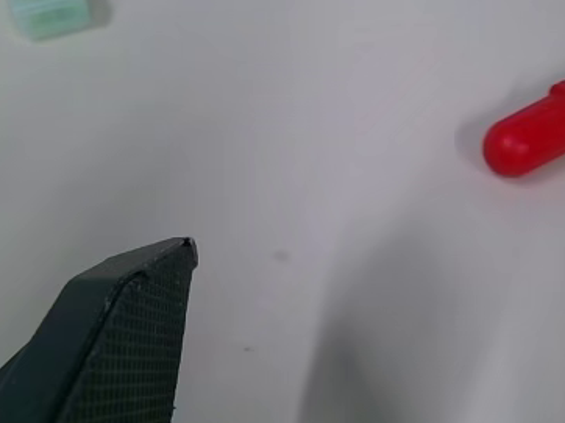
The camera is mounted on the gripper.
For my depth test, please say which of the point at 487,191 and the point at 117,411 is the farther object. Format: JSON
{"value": "point at 487,191"}

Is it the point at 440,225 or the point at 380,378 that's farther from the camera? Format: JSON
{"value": "point at 440,225"}

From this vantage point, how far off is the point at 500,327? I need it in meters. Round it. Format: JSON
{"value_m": 0.14}

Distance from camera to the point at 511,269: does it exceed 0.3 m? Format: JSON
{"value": false}

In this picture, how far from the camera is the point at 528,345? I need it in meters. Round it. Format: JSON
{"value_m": 0.14}

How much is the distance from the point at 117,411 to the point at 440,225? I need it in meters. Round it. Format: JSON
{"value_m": 0.11}

